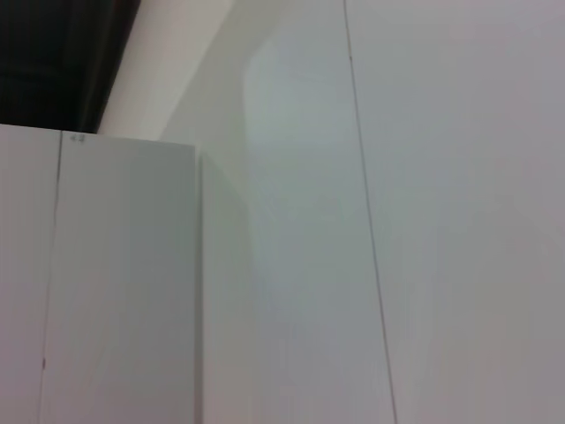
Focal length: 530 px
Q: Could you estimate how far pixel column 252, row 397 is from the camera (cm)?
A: 99.5 cm
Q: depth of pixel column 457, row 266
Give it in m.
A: 0.585 m
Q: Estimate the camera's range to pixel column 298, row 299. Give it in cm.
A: 87.0 cm
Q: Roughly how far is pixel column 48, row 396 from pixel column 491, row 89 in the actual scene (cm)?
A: 113.8 cm
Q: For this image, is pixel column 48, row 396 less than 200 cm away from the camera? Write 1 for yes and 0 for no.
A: 1
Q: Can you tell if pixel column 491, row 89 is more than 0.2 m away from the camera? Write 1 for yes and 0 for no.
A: 1
